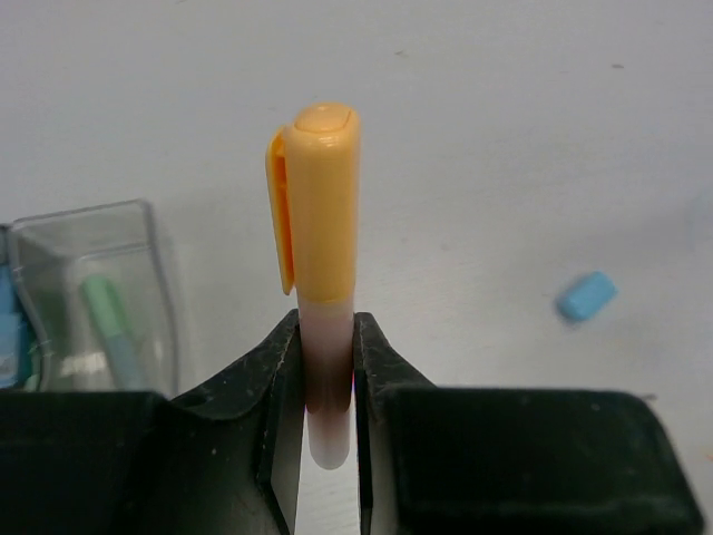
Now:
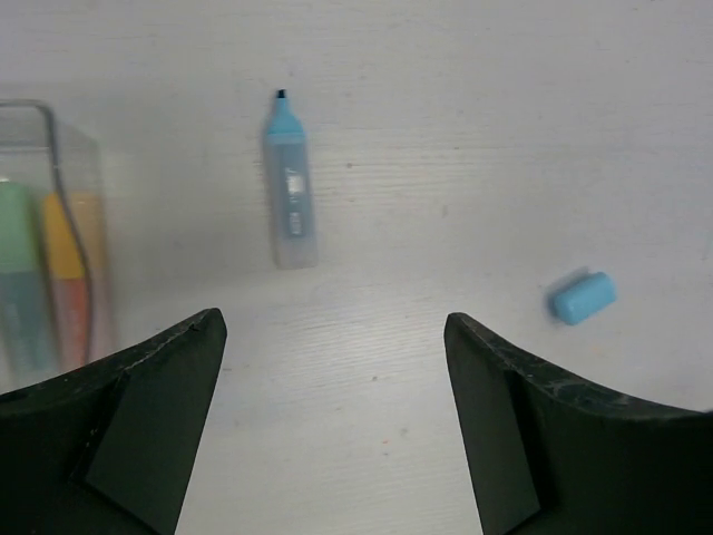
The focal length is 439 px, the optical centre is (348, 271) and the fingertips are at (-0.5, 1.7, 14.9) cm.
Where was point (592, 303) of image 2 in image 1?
[595, 299]
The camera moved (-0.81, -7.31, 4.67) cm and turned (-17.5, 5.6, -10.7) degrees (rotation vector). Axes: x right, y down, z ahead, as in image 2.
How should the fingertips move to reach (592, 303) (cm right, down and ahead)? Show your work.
Match in image 1: (595, 299)
Lens distortion: small
Without the rotation = (595, 299) rotated by (17.5, -5.6, 10.7) degrees = (547, 206)
Shift in y = 206 - 303 = -97 px
Pixels from centre = 206 - 271 = -65 px
Depth = (focal length * move down - pixels from centre * move ahead) / shift = (439 * (-7.31) - (-65) * 4.67) / (-97) = (-3209.09 - (-303.55)) / (-97) = -2905.54 / (-97) = 30.0 cm
Right of the camera ≈ 16.9 cm
Down from the camera ≈ 2.2 cm
Offset = (right, down, depth) - fingertips = (16.9, 2.2, 30.0) - (-0.5, 1.7, 14.9) = (17.4, 0.5, 15.1) cm
If I closed now, would that point be between the fingertips? no
